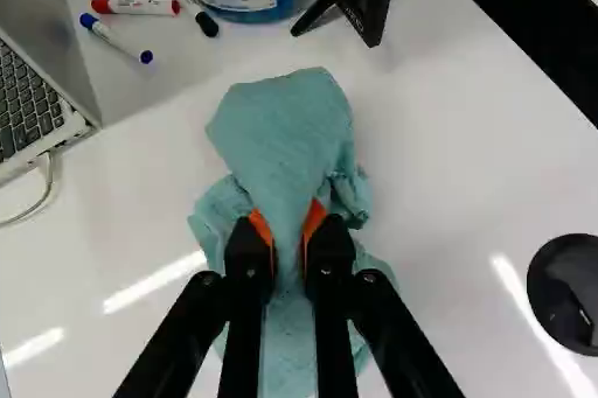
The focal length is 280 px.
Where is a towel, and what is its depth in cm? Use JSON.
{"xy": [285, 142], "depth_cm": 14.8}
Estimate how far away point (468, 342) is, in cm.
21.5
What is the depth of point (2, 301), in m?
0.285
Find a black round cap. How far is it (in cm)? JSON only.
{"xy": [589, 294], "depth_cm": 20.8}
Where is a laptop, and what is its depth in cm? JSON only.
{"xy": [5, 78], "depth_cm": 34.8}
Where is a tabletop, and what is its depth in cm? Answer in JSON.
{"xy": [454, 220], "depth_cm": 23.9}
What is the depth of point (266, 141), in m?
0.147
